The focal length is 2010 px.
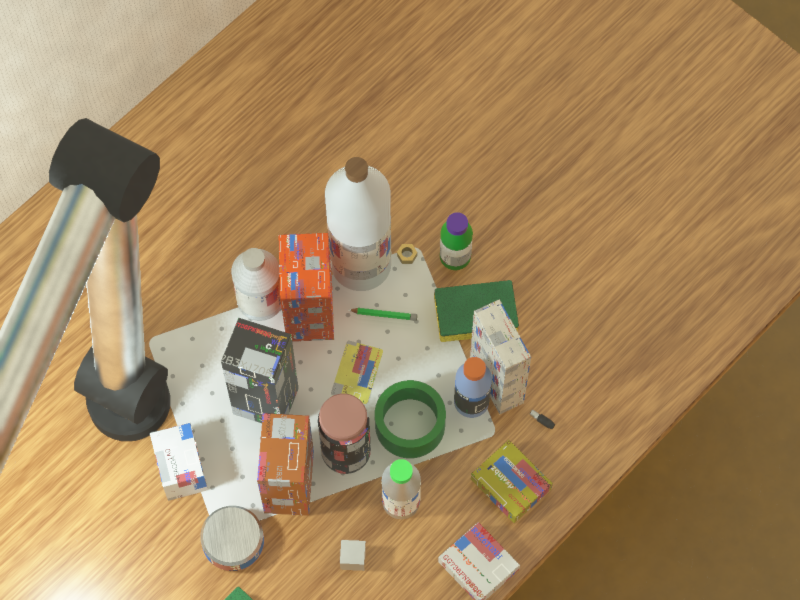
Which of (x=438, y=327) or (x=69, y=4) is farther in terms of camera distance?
(x=438, y=327)

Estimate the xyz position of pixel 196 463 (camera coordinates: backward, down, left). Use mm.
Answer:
(-2734, 222, 276)

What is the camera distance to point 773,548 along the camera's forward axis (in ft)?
11.330

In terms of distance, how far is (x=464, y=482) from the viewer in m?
2.792

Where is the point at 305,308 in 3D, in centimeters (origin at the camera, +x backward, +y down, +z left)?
(-276.1, 1.2, 13.0)

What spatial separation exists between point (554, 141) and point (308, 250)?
1.515 feet

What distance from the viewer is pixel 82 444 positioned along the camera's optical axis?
2814mm

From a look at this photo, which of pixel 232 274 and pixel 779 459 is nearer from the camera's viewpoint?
pixel 232 274

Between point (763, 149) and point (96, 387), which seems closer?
point (96, 387)

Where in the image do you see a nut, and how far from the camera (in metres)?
(404, 249), 2.920 metres

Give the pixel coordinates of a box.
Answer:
[479, 563]

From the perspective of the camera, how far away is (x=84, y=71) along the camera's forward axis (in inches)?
111.36

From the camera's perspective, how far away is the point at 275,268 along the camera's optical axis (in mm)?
2797

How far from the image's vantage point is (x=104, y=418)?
109.88 inches

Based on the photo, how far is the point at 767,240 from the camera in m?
2.934

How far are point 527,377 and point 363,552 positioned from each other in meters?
0.325

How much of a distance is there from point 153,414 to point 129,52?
52.6cm

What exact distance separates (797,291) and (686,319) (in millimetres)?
168

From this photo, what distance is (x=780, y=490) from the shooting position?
3494 mm
